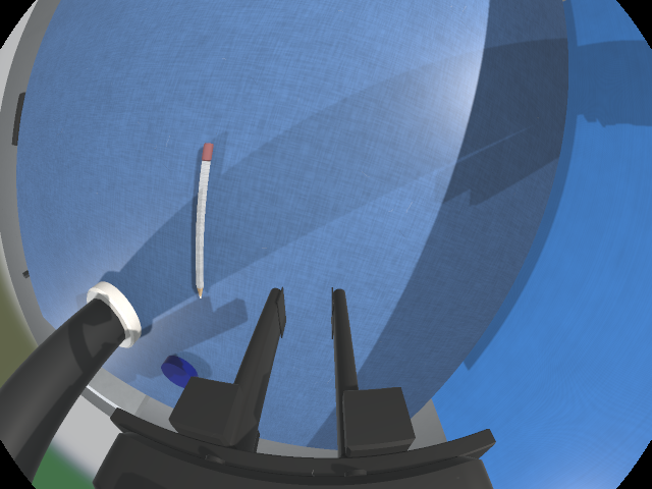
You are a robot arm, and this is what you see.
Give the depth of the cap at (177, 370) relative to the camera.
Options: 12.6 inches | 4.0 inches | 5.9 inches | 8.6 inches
8.6 inches
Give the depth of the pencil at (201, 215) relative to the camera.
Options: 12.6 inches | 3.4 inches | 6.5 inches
6.5 inches
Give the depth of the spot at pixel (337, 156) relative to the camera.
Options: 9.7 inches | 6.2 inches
6.2 inches
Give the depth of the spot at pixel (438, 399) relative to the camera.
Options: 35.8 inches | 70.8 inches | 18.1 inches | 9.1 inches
18.1 inches
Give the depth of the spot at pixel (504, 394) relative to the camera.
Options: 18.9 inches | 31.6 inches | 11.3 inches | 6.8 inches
11.3 inches
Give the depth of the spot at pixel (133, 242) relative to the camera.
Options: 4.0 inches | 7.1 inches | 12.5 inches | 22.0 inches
7.1 inches
